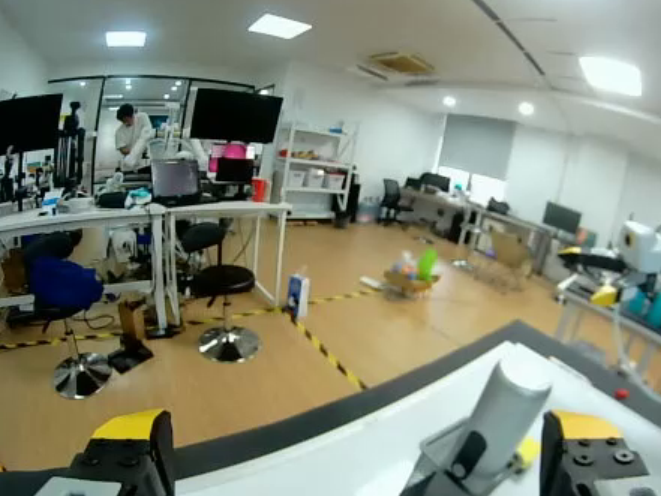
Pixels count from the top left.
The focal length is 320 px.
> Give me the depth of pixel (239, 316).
2.04 meters.
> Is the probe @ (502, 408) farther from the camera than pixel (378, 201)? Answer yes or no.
No.
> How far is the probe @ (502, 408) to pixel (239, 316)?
2.04 meters.
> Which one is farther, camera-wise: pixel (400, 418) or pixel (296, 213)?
Pixel (296, 213).
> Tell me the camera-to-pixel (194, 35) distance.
3.24 meters.
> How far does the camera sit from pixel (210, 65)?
4.60 meters.
